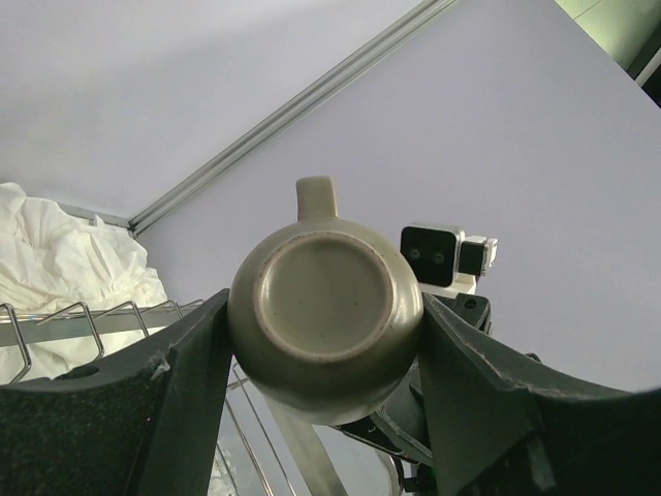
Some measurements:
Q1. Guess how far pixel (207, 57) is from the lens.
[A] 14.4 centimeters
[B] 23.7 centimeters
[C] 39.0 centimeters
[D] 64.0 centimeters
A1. [D]

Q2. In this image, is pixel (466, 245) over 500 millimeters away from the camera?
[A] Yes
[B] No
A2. [B]

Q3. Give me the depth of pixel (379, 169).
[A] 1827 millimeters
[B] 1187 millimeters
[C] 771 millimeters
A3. [C]

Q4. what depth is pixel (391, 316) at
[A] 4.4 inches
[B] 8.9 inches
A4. [A]

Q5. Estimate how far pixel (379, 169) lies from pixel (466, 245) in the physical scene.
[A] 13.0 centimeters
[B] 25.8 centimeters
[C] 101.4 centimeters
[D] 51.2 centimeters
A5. [D]

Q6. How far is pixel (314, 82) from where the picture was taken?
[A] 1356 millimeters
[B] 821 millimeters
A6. [B]

